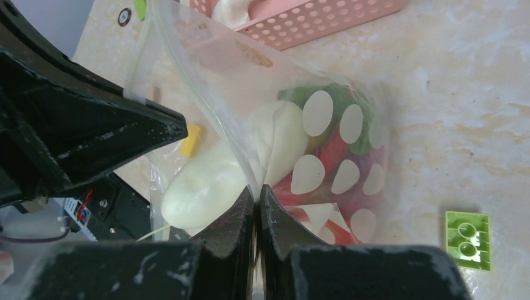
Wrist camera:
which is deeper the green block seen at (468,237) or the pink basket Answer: the pink basket
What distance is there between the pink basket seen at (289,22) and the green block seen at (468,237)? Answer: roughly 0.276m
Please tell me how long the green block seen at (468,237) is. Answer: roughly 0.046m
